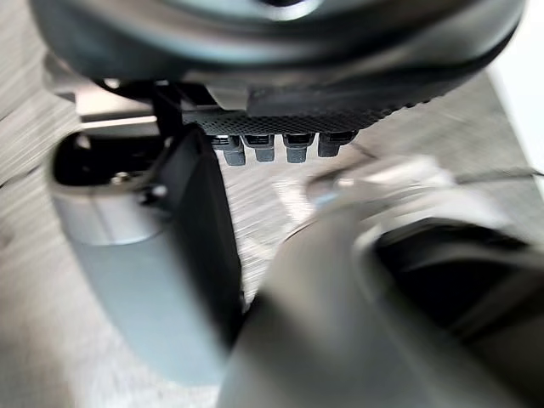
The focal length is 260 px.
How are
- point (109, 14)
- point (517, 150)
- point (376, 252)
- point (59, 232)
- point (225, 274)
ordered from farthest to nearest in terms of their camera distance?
point (59, 232)
point (517, 150)
point (376, 252)
point (225, 274)
point (109, 14)

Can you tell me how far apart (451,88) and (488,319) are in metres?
0.059

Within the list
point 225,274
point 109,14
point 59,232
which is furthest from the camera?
point 59,232

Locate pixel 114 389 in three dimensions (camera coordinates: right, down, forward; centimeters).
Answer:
(-53.6, 60.3, 83.2)

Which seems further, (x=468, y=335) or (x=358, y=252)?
(x=358, y=252)

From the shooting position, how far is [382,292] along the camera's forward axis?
87 mm

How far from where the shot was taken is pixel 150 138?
49 mm

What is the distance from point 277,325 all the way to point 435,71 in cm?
7.4

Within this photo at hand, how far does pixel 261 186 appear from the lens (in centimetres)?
63.0

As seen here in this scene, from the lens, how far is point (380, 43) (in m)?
0.043

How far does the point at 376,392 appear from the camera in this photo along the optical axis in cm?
6.3

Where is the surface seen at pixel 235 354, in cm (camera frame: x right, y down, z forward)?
(-1.2, 4.3, 7.4)

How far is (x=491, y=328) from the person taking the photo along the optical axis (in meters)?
0.065

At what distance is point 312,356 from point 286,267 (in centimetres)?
4.4

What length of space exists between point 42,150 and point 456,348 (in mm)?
995

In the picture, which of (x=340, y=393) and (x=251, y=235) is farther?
(x=251, y=235)

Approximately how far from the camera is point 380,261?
0.339ft

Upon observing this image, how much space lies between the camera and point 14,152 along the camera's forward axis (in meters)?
0.746

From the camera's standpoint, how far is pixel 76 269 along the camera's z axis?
77.3cm

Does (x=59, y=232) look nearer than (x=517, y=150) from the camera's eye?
No

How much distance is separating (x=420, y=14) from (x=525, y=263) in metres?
0.083

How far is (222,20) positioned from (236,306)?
6.3 centimetres

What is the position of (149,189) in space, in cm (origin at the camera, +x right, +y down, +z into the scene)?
(-2.0, -0.3, 4.1)
